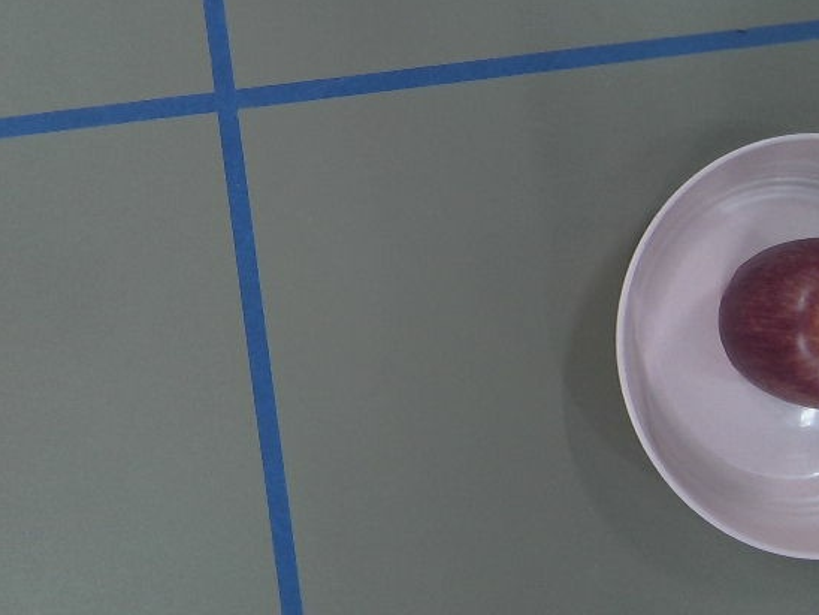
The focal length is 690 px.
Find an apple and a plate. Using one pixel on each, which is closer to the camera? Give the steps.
Apple: at (797, 323), depth ≈ 29.3 cm
Plate: at (679, 392), depth ≈ 34.2 cm
Comparison: 29.3 < 34.2
Answer: apple
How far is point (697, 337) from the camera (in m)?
0.34
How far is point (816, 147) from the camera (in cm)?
33.1
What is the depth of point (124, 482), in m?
0.34
